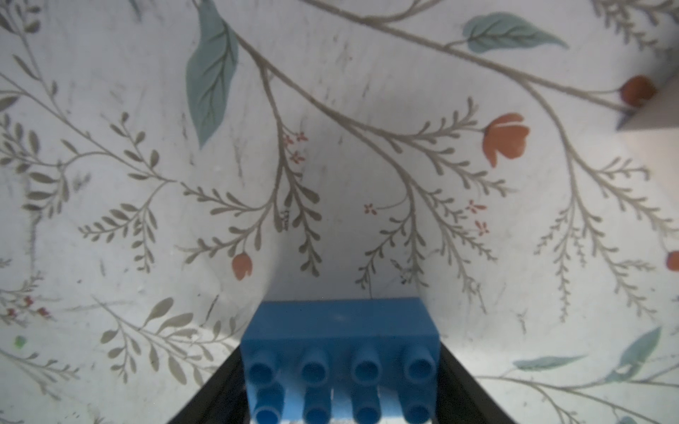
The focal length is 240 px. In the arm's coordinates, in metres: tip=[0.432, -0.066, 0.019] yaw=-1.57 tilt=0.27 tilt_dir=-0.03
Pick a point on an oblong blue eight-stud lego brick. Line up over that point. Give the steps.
Oblong blue eight-stud lego brick: pixel (341, 330)
Going straight down, the gripper lands at: (339, 346)
Offset right in the picture ≈ 0.000 m
Offset up in the picture ≈ 0.017 m
Picture right, in the arm's axes = (cos(yaw), sin(yaw)) = (cos(-1.57), sin(-1.57)) = (0.001, -1.000)
Picture up, in the arm's axes = (-sin(yaw), cos(yaw)) = (1.000, 0.001)
Move = offset right * picture right + offset up * picture up = 0.000 * (0.001, -1.000) + 0.017 * (1.000, 0.001) = (0.017, 0.000) m
Target = tip + move = (0.432, -0.066) + (0.017, 0.000) = (0.449, -0.066) m
Distance to move = sqrt(0.017^2 + 0.000^2) = 0.017 m
Already lined up (within 0.02 m)? 0.017 < 0.02, so yes
